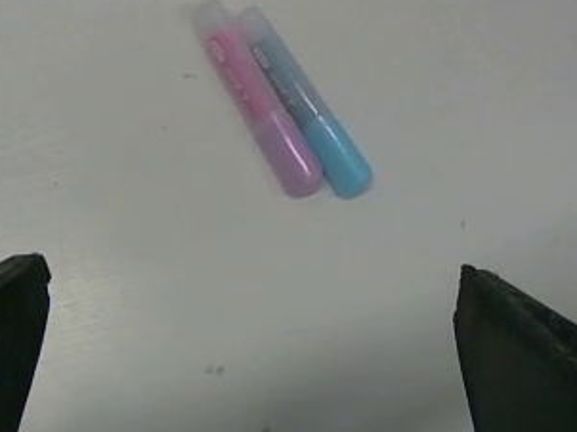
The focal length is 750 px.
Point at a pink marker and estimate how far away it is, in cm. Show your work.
Pixel: (279, 138)
Edge pixels: (201, 4), (311, 192)
Size in pixels = √((311 − 201)² + (192 − 4)²) = 218 px
Actual size ≈ 12.0 cm
Depth = focal length × actual size ÷ size in pixels = 750 × 12.0 ÷ 218 = 41.3 cm
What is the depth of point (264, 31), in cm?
41.2
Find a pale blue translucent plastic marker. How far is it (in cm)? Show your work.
Pixel: (346, 169)
Edge pixels: (242, 14), (361, 192)
Size in pixels = √((361 − 242)² + (192 − 14)²) = 214 px
Actual size ≈ 11.7 cm
Depth = focal length × actual size ÷ size in pixels = 750 × 11.7 ÷ 214 = 41.0 cm
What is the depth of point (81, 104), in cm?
39.8
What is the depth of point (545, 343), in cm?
10.0
